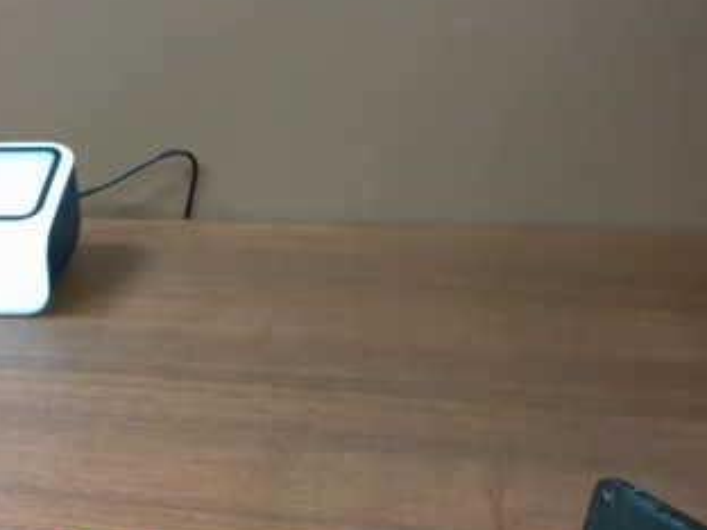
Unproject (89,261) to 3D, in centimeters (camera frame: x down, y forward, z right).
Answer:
(-0.2, 55.2, -20.6)

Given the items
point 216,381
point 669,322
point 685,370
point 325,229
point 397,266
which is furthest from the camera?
point 325,229

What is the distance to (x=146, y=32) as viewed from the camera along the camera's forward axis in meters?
0.560

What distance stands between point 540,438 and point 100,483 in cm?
22.4

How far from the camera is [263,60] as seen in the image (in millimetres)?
572

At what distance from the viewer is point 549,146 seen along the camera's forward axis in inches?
24.00

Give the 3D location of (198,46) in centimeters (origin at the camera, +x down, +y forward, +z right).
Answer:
(-17.3, 56.6, -12.3)

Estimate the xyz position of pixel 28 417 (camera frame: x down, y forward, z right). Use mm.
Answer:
(86, 387, -180)

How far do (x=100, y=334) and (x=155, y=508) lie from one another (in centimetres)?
16.2

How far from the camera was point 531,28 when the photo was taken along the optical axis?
1.857 ft

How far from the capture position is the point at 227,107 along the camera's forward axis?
1.935 feet

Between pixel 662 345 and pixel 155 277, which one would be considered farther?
pixel 155 277

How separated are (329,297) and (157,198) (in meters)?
0.205

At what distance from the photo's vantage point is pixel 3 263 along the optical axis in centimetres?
45.9

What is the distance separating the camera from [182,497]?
1.135 feet

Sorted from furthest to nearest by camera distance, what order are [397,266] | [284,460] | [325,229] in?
[325,229], [397,266], [284,460]

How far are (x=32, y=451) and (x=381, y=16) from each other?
392 millimetres

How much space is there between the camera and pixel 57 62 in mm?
569

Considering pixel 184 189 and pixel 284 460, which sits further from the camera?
pixel 184 189

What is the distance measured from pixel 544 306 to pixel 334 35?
9.90 inches

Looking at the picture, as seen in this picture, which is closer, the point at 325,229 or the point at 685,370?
the point at 685,370

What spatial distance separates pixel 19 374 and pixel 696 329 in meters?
0.421

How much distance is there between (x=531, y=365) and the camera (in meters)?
0.458
